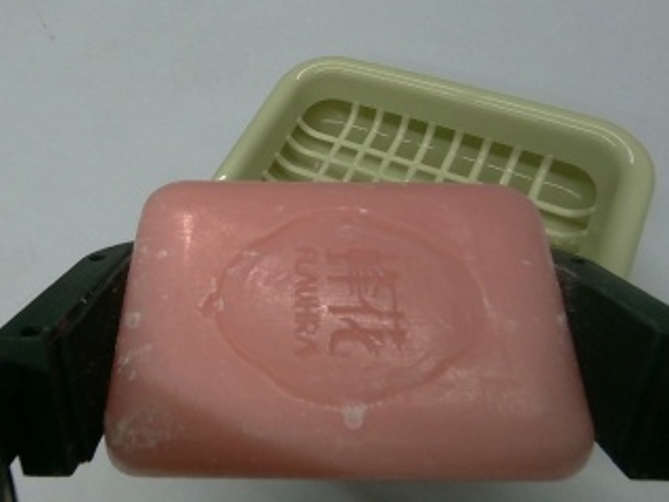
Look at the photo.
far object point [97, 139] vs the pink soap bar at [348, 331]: point [97, 139]
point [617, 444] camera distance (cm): 7.3
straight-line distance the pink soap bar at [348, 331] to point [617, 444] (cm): 4.4
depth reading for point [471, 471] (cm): 6.7
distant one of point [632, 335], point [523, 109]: point [523, 109]
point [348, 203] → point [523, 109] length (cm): 9.6
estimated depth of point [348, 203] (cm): 8.1
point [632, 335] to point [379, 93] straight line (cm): 11.9
